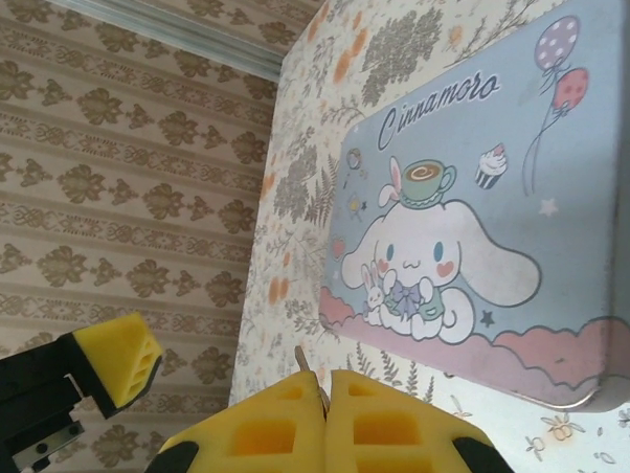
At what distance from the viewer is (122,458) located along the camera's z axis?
68.4 cm

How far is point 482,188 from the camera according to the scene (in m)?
0.150

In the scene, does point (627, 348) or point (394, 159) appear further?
point (394, 159)

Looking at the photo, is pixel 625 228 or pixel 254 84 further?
pixel 254 84

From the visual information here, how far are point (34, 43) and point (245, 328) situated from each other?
595 mm

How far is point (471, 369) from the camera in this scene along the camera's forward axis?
140mm

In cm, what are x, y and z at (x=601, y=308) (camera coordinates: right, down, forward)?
(7.5, 1.9, 10.5)

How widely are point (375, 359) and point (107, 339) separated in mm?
192

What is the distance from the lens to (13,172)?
658mm

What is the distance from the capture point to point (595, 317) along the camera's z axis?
0.347ft

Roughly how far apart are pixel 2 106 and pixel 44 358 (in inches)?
23.38

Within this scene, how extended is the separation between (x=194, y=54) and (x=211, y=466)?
85.7 centimetres

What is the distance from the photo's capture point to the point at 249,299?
0.669m

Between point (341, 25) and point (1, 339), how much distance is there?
686 mm

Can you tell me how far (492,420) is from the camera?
21.4 centimetres

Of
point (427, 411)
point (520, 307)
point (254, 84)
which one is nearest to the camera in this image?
point (427, 411)

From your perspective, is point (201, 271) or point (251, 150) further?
point (251, 150)

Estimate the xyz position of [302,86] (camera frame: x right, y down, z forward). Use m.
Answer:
(-0.018, -0.230, 0.626)

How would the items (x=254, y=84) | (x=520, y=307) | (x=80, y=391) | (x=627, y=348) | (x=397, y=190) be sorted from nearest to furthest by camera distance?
(x=627, y=348) < (x=520, y=307) < (x=397, y=190) < (x=80, y=391) < (x=254, y=84)

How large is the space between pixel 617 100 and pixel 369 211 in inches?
4.97

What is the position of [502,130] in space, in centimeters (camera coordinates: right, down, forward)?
(6.8, -3.8, 14.6)

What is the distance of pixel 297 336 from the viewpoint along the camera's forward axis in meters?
0.467

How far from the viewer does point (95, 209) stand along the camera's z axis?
70.1 cm
